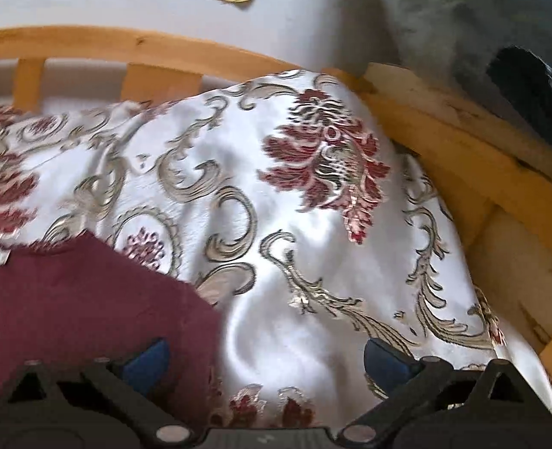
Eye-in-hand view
the surface at <366, 47> compared to the surface at <224, 229>, nearer: surface at <224, 229>
d(the surface at <432, 216>, the surface at <52, 282>) (m): 0.346
the surface at <146, 41> depth (m): 0.388
